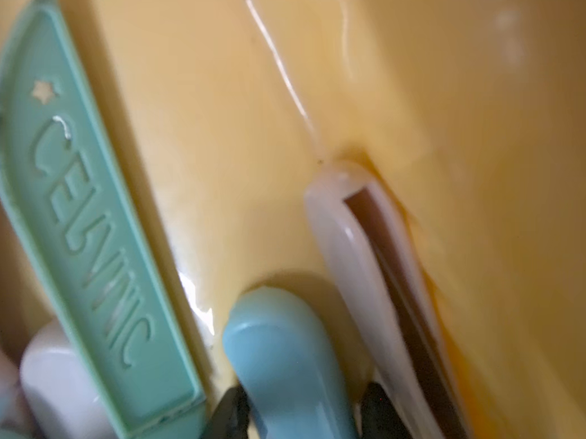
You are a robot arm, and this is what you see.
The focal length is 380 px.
Find the depth of the fruit knife near (290, 384). Report lengths in centimeters. Just the number.
8.4
The green sheath near (90, 232) and the fruit knife near (290, 384): distance? Report lengths in centimeters. Just the number.
5.1
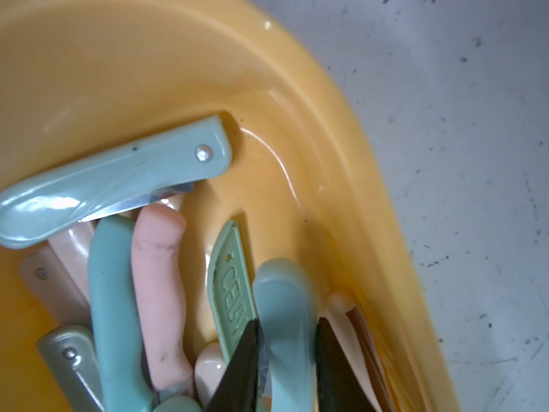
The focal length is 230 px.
Find the depth of the light blue fruit knife near (284, 285). Report lengths in centimeters. Just the number.
8.1
The light blue fruit knife near (284, 285) and pixel (231, 150): distance? Report lengths in centimeters. Just the number.
5.4
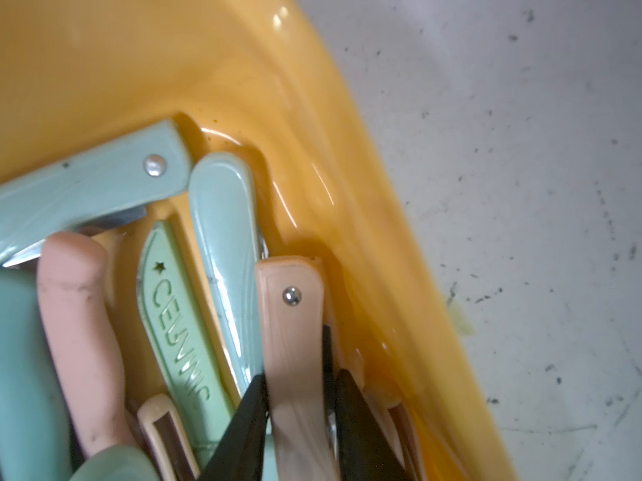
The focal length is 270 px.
Find the depth of the mint green knife near (223, 249). Report lengths in centimeters. Just the number.
8.8
Pixel (212, 306) and the lettered green knife near (179, 329): distance? Report lengths in centimeters. Just the number.
1.4
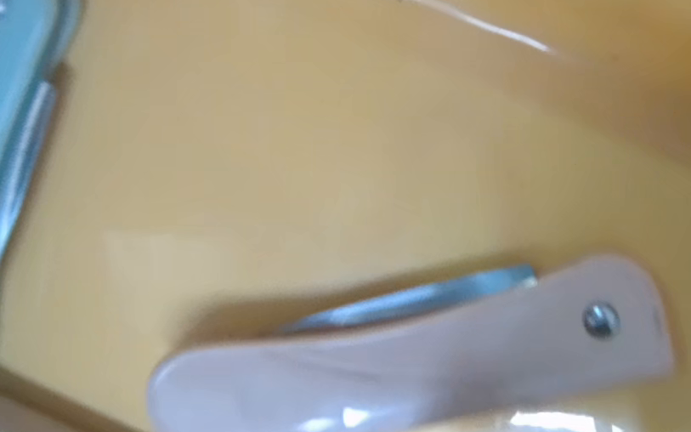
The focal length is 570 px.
Find the depth of the pale pink folded fruit knife near (411, 363). Report lengths in centimeters. Just the number.
11.1
Pixel (472, 70) and the pale pink folded fruit knife near (411, 363): distance? Report lengths in centimeters. Just the number.
5.2
